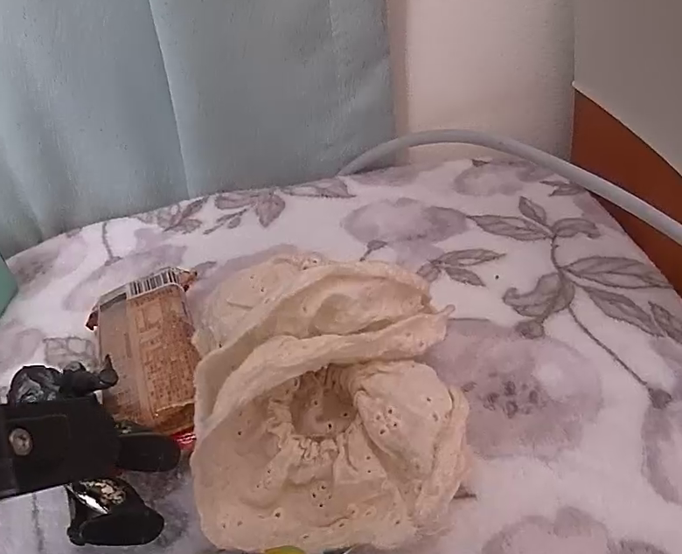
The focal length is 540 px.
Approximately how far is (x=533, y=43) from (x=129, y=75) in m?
0.239

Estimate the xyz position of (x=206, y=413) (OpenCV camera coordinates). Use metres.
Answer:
(-0.035, 0.035, 0.134)

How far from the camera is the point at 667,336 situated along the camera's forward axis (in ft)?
0.629

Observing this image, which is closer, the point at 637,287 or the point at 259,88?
the point at 637,287

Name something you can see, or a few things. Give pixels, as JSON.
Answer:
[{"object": "cream lace cloth", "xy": [324, 415]}]

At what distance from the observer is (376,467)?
13.6 centimetres

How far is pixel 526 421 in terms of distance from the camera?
16.5cm

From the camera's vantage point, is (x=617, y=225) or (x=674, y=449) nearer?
(x=674, y=449)

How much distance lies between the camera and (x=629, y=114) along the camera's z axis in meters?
0.244

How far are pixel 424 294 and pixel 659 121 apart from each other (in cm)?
16.1

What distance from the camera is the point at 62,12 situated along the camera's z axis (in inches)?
9.38

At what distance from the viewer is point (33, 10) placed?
0.761 feet

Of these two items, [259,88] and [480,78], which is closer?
[259,88]

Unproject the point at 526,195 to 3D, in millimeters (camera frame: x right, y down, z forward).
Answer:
(104, -51, 290)

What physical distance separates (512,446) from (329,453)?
60mm

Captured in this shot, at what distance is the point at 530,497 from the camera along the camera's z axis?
142 millimetres

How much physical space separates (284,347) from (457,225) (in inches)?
6.00

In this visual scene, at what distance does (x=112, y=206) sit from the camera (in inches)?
12.61
